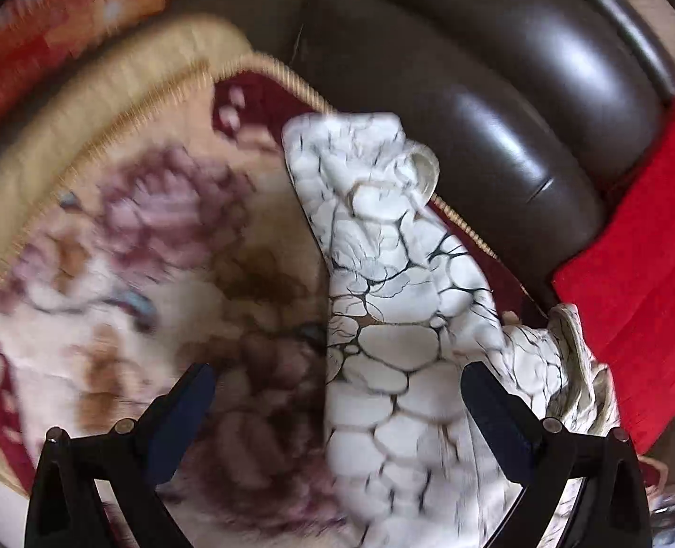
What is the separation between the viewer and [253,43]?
0.242m

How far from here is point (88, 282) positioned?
0.134 m

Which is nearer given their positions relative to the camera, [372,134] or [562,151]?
[372,134]

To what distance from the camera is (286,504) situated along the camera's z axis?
0.420ft

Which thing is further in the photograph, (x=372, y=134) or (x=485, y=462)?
(x=372, y=134)

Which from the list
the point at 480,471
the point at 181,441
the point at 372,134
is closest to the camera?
the point at 181,441

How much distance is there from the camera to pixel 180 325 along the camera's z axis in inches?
5.78

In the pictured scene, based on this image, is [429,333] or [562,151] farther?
[562,151]

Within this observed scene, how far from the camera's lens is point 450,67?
0.798ft

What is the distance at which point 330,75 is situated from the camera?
282mm

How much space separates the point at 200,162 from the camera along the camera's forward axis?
19.0 cm

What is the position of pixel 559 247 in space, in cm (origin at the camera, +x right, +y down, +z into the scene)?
(26.4, -3.3, 27.3)

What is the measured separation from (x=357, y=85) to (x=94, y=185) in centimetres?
28.1

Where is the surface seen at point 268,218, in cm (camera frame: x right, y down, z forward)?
(-4.7, -3.7, 19.0)

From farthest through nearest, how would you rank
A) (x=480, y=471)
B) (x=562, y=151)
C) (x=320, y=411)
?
(x=562, y=151), (x=320, y=411), (x=480, y=471)

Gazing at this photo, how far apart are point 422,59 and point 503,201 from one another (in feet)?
0.602

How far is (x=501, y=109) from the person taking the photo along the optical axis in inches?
9.61

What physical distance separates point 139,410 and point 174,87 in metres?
0.257

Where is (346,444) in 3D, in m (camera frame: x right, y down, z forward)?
(0.004, 0.075, 0.112)

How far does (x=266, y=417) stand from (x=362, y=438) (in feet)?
0.203

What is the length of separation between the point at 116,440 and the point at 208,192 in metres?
0.168

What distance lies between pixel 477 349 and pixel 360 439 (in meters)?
0.072

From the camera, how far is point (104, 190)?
15.8 centimetres
